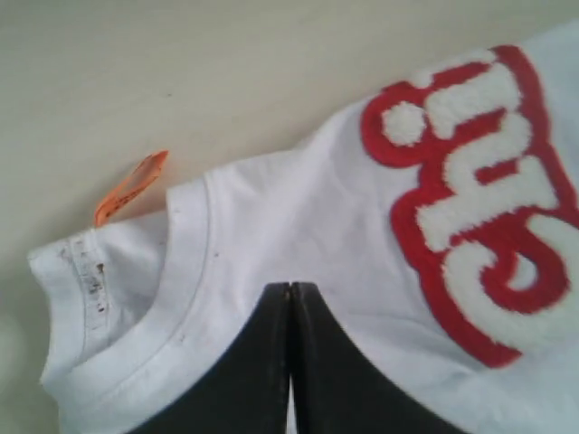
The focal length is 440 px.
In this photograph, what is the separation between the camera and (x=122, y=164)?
9.05 inches

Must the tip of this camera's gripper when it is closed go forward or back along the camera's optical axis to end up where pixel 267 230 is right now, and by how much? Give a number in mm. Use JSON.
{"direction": "forward", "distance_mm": 99}

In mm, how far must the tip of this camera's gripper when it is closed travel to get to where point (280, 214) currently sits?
105

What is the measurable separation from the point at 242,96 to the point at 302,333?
172 millimetres

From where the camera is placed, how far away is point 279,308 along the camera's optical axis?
9.8cm

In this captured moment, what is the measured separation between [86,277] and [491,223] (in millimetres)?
199

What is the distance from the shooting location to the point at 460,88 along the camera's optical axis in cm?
24.2

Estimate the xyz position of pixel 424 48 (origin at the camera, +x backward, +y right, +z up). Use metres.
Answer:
(-0.245, 0.075, 0.081)

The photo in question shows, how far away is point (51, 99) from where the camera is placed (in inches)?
9.36

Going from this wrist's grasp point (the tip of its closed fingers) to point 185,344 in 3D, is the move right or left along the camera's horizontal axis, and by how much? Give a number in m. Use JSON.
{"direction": "left", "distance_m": 0.048}

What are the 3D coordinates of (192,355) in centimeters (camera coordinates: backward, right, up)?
(-20.1, -4.3, -7.1)

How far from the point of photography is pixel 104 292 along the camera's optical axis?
0.212 metres

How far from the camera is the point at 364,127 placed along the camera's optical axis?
236mm

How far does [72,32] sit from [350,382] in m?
0.249

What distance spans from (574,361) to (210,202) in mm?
185

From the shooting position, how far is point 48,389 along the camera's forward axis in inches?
7.84

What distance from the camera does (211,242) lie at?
0.210 m

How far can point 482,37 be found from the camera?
0.247 m

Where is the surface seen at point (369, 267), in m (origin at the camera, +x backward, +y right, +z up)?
(-0.218, 0.040, -0.034)

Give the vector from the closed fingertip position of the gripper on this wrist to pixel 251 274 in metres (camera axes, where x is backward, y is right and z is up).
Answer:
(-0.094, -0.019, -0.005)

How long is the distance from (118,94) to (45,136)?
0.043 metres

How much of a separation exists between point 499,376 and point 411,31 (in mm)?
181
